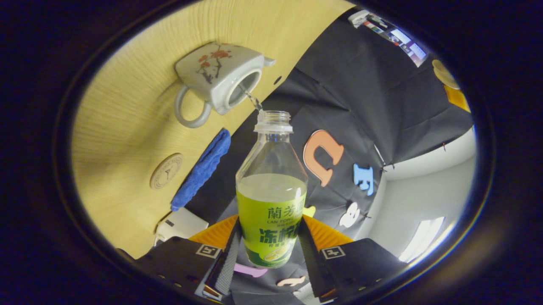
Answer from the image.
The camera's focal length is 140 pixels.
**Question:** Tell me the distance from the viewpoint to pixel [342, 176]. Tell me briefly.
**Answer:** Roughly 36.2 in.

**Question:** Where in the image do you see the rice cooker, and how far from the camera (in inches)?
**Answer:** I don't see any rice cooker in this image.

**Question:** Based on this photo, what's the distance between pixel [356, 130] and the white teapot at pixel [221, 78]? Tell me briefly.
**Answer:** Estimated: 50.3 in.

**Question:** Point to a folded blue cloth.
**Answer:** [201, 169]

